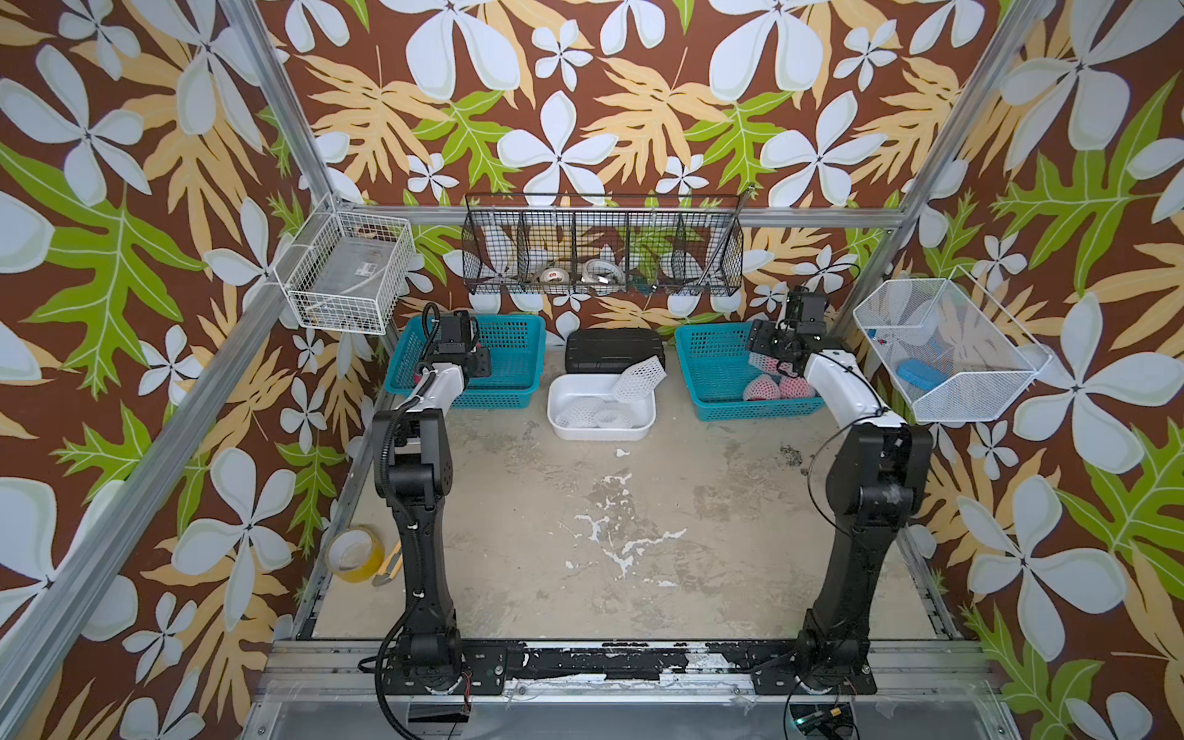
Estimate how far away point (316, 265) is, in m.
0.853
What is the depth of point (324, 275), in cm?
86.3
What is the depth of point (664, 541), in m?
0.901
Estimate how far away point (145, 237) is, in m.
0.548
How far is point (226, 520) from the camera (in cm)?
67.3
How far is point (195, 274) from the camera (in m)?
0.633
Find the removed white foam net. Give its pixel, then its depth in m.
(583, 413), 1.010 m
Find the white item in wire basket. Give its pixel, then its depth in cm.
(597, 270), 101.0 cm
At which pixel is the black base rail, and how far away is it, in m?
(537, 664), 0.766 m
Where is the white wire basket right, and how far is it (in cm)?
(953, 352), 83.6 cm
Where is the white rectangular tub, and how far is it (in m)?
(589, 412), 1.014 m
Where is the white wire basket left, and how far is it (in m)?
(340, 270), 0.871 m
